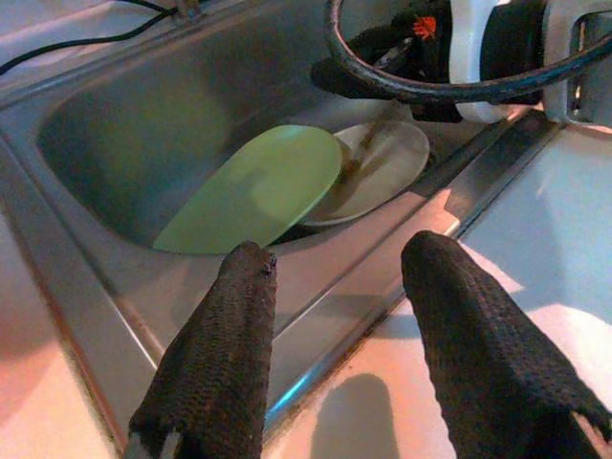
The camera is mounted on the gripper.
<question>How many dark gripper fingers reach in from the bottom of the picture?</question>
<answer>There are two dark gripper fingers.</answer>
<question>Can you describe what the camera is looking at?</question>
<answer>The view shows a metal sink with a green item and a pale round dish inside it, next to a light-coloured countertop. Two dark, textured gripper fingers reach in from the bottom, and some white and black robot hardware with a cable is at the top right.</answer>
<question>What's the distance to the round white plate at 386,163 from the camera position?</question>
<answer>Approx. 40.7 cm.</answer>
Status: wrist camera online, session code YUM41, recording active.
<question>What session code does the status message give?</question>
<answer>The session code is YUM41.</answer>
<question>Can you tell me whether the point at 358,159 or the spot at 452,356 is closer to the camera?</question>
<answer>The spot at 452,356.</answer>
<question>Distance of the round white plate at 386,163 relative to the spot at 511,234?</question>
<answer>Approx. 25.7 cm.</answer>
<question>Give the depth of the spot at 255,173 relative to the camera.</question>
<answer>Approx. 45.6 cm.</answer>
